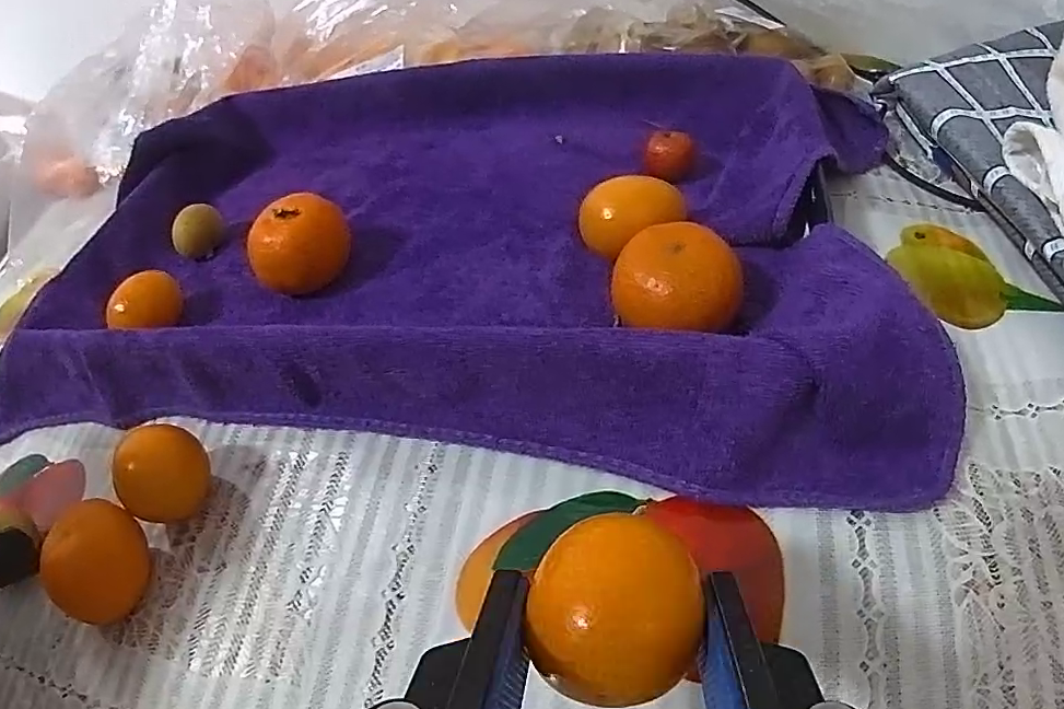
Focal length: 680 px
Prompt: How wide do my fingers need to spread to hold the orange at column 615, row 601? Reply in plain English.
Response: The estimated width of the orange at column 615, row 601 is 2.8cm.

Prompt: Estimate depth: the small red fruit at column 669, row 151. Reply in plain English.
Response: The distance from the camera to the small red fruit at column 669, row 151 comes out to 26.3cm.

